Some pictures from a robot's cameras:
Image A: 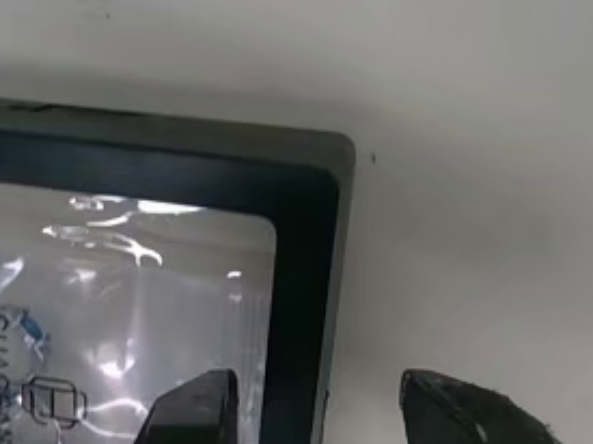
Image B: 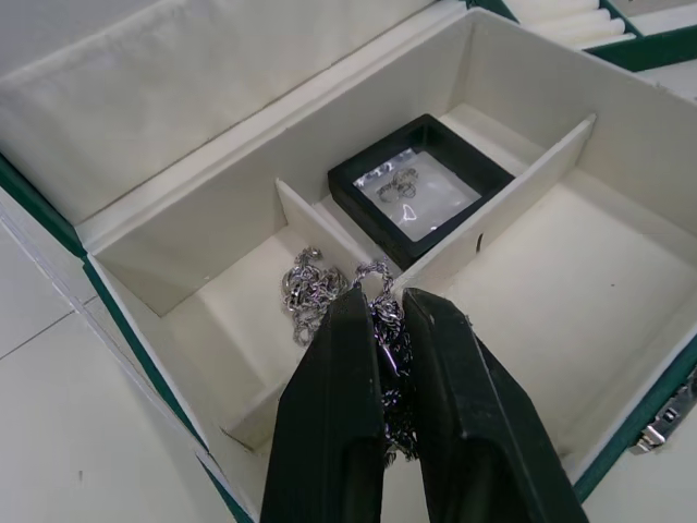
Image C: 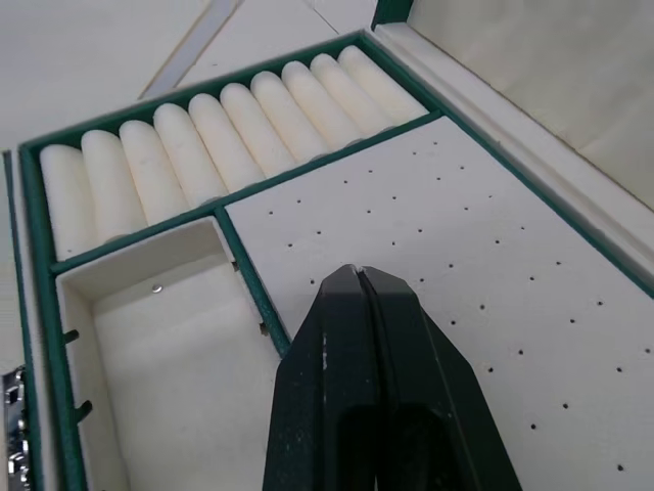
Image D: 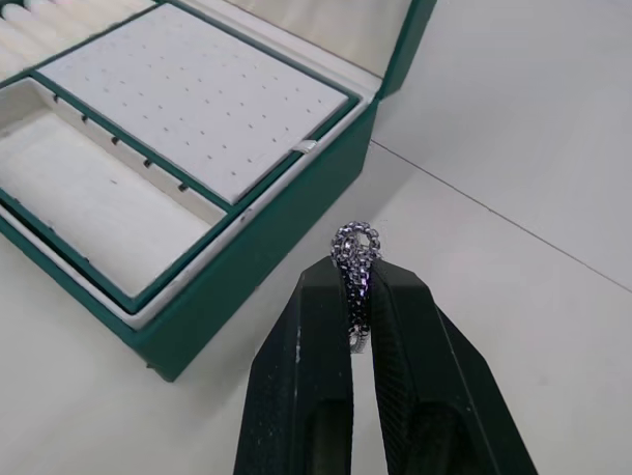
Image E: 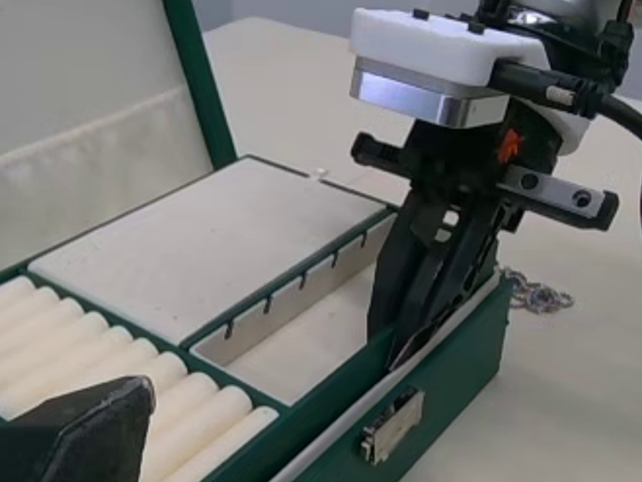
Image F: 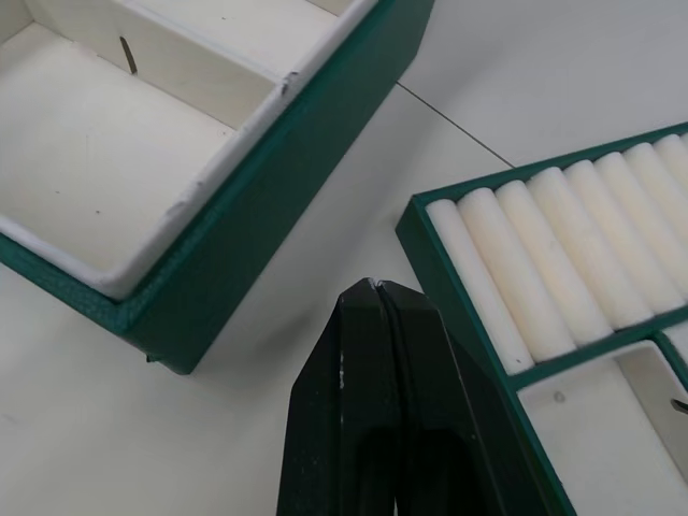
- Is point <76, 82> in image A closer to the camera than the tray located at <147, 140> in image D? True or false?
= True.
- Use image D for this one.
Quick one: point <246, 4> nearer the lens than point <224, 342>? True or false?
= False.
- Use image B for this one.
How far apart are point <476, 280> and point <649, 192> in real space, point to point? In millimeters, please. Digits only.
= 91
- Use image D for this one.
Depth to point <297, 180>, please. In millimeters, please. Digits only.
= 188
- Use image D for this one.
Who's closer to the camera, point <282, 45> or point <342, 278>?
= point <342, 278>
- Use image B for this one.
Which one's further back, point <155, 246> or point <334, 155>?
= point <334, 155>
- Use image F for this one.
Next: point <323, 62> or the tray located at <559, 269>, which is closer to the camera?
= point <323, 62>
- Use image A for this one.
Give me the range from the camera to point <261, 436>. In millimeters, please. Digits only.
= 113
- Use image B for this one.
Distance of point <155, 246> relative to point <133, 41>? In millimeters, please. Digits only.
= 78
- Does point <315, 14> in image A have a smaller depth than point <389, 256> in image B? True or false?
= True.
